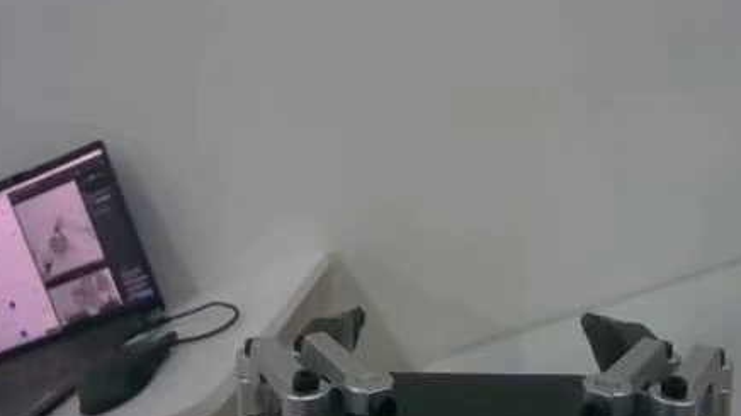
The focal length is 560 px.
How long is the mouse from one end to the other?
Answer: 11.0 centimeters
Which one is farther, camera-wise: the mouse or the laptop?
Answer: the laptop
